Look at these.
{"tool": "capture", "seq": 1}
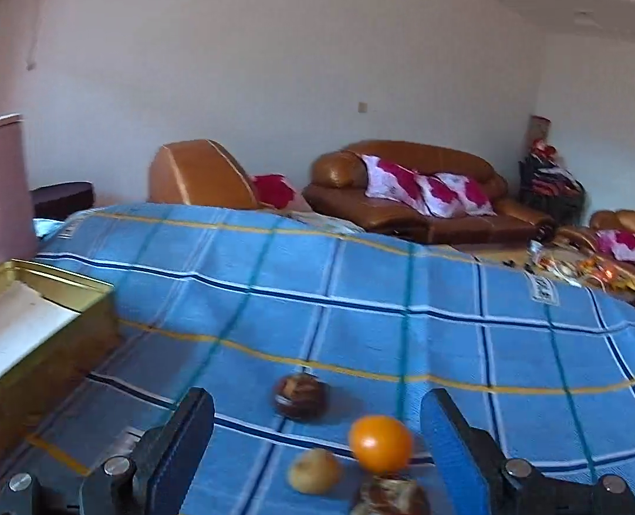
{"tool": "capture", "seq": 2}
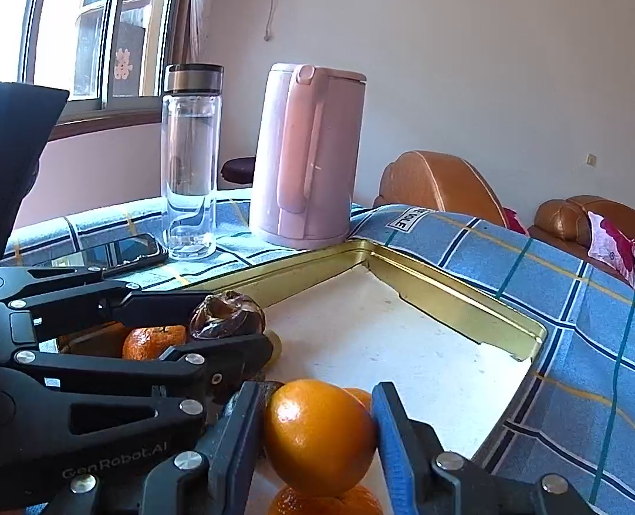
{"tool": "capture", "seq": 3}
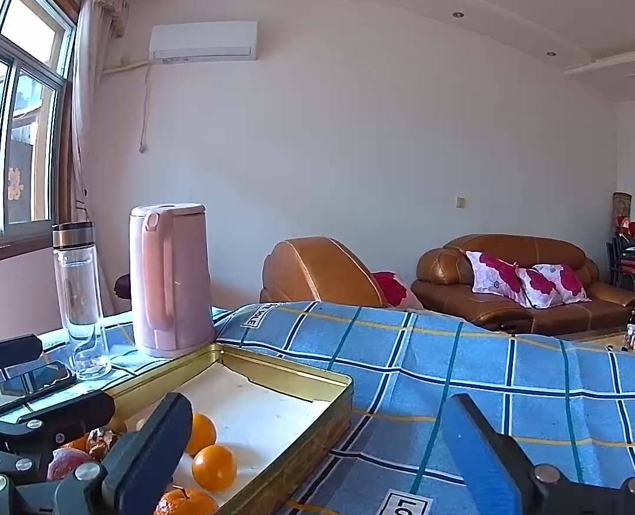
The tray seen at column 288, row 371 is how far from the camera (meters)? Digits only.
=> 0.4
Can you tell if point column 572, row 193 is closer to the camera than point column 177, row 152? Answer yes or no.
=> no
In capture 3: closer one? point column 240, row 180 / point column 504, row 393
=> point column 504, row 393
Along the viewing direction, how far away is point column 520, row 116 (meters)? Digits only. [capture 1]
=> 3.6
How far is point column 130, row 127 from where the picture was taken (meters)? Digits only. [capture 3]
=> 2.3
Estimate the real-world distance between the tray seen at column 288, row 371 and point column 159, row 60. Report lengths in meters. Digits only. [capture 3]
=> 2.7
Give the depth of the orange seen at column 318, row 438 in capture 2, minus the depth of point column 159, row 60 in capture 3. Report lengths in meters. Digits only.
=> -2.1
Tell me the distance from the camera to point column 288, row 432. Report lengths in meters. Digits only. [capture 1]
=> 0.2
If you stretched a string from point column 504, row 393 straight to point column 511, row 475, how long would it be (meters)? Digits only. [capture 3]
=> 0.4
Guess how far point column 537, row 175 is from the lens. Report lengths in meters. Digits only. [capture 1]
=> 3.3
